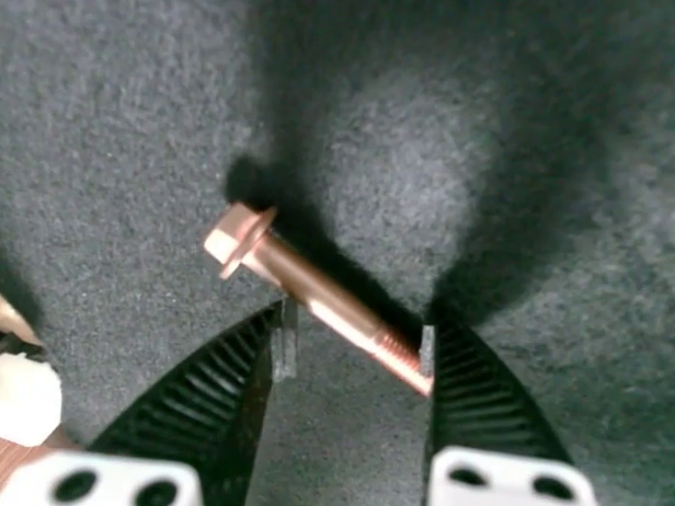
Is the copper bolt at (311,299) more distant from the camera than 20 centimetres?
No

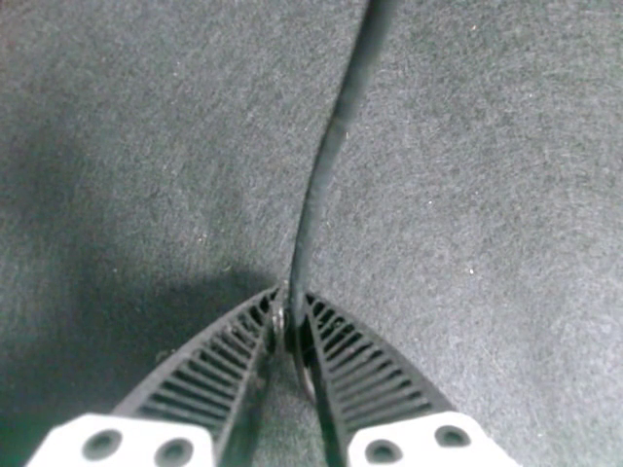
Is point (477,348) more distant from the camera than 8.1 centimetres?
Yes

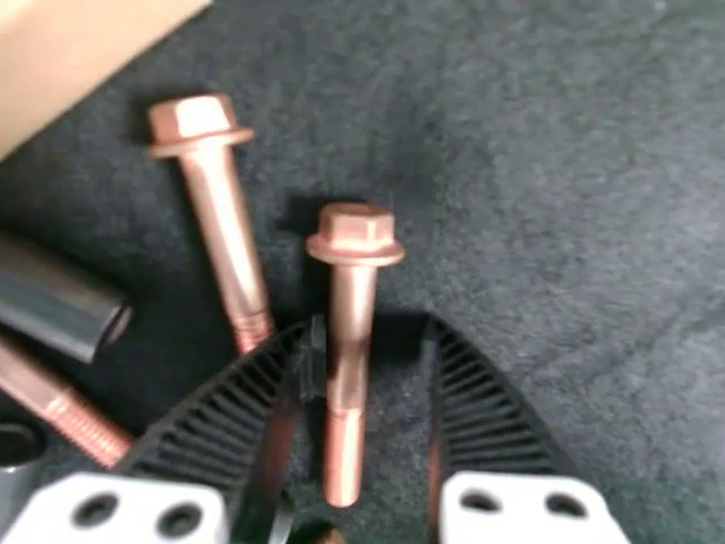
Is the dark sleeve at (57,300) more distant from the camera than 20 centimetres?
No

